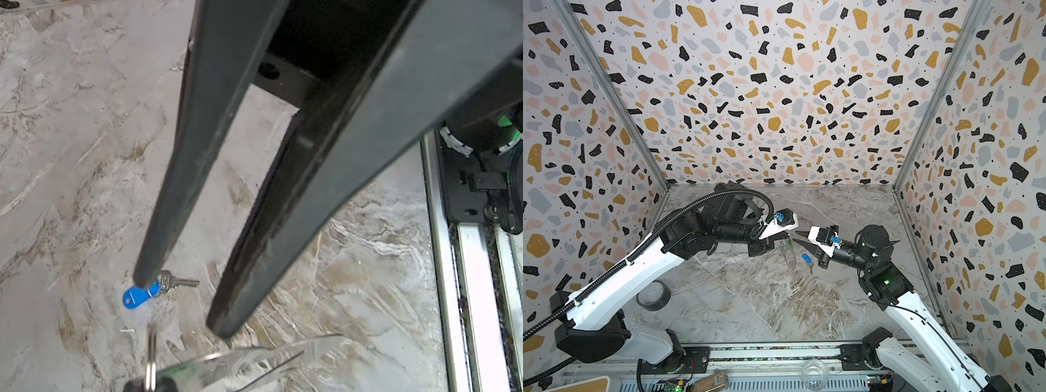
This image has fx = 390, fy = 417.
(1) Can you tell how far the spot at pixel column 520, row 371 is from the camera? Use cm. Reply in plain English.
Solution: The depth is 42.7 cm.
(2) Can you tell how far the spot at pixel column 446, row 223 is from the camera? Use cm. Reply in plain English.
Solution: The depth is 47.3 cm.
(3) Can you tell how far the spot at pixel column 203, row 343 is from the camera? Use cm. Reply in plain English.
Solution: The depth is 42.9 cm.
(4) Can you tell how far the spot at pixel column 352, row 4 is from the camera? Use cm. Reply in plain English.
Solution: The depth is 9.6 cm.
(5) Can you tell how far the spot at pixel column 11, row 158 is from the camera? Use cm. Reply in plain English.
Solution: The depth is 51.5 cm.
(6) Can you tell how far the spot at pixel column 510, row 213 is from the camera? Use cm. Reply in plain English.
Solution: The depth is 45.7 cm.
